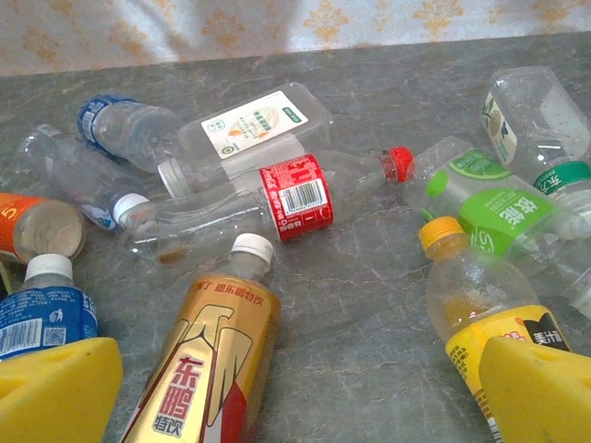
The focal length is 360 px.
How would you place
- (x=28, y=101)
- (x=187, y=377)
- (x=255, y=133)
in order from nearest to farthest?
(x=187, y=377)
(x=255, y=133)
(x=28, y=101)

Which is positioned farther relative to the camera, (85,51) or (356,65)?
(85,51)

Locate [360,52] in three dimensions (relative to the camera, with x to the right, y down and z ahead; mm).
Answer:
(84, -227, 490)

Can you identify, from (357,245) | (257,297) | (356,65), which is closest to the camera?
(257,297)

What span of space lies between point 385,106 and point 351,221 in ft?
0.56

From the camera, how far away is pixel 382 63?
0.47 m

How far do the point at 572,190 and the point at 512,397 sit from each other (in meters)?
0.24

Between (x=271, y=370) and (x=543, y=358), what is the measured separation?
203mm

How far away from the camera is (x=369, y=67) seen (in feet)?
1.52

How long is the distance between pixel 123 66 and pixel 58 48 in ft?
0.33

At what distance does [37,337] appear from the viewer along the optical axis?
0.727 ft

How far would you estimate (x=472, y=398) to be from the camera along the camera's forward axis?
22.7 centimetres

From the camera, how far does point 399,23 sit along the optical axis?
1.548 feet

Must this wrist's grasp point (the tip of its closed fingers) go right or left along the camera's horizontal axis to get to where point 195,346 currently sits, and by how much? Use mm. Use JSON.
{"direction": "left", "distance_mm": 58}

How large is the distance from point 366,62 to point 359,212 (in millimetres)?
250

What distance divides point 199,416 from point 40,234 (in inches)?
8.33

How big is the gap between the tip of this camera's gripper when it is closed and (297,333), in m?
0.18

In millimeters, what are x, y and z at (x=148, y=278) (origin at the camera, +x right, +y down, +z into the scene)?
(-129, 51, 307)

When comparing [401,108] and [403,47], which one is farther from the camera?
[403,47]

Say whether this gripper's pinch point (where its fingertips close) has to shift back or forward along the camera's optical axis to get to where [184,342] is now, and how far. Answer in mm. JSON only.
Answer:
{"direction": "forward", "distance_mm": 110}

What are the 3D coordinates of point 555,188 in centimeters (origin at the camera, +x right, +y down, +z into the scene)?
(19.3, -2.2, 26.9)

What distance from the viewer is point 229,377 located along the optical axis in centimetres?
19.5

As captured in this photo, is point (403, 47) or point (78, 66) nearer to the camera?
point (403, 47)

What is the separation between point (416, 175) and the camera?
285 mm

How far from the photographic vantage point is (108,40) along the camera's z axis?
20.45 inches

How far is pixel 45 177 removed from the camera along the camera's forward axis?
34.8cm

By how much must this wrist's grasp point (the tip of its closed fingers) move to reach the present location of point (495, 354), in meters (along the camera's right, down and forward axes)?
(0.048, -0.002, -0.006)
